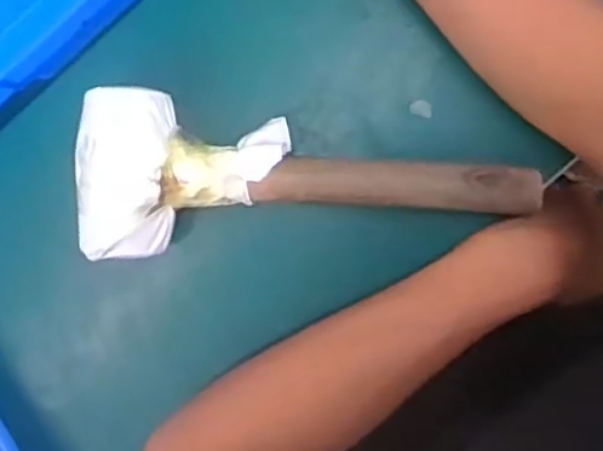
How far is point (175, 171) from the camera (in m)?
0.43
